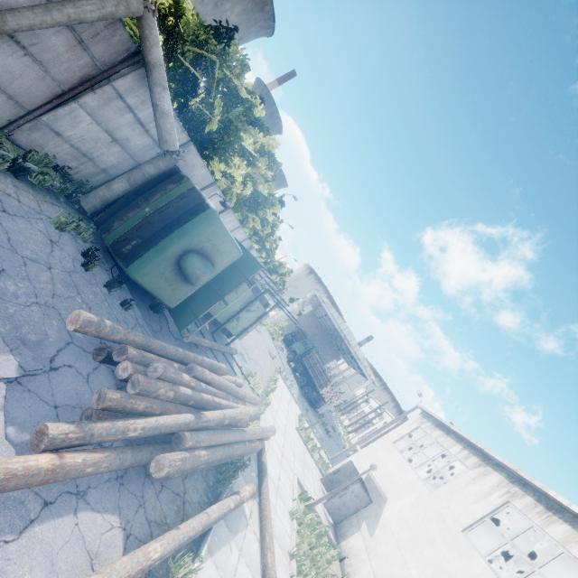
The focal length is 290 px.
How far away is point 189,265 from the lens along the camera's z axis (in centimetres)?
774

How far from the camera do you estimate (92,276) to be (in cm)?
698

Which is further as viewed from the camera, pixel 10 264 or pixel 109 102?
pixel 109 102

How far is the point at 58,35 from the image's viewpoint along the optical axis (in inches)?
223

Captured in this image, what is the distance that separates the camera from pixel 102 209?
8406 millimetres

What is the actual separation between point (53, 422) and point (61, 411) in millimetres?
219

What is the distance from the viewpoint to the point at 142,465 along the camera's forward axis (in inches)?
195

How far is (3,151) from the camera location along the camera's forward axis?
620 cm

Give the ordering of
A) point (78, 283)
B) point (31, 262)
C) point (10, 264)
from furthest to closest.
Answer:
point (78, 283) > point (31, 262) > point (10, 264)

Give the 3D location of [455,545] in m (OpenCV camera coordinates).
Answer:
(5.87, 9.06, 10.19)

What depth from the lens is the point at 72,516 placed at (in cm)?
365

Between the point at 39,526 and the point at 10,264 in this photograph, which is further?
the point at 10,264

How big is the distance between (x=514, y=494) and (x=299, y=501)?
318 inches

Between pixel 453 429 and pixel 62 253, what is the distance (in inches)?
733

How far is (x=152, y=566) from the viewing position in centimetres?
397

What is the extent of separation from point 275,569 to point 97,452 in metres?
5.48

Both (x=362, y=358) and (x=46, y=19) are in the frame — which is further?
(x=362, y=358)

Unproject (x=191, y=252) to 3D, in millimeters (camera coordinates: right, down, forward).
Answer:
(-2632, -982, 7762)

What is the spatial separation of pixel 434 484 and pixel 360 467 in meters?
5.75

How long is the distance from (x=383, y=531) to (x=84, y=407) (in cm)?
1372

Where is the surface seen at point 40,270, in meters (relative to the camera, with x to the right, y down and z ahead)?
(-4.72, -0.35, 5.48)

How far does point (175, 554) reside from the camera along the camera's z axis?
15.6ft

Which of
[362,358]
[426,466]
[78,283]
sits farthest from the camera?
[362,358]
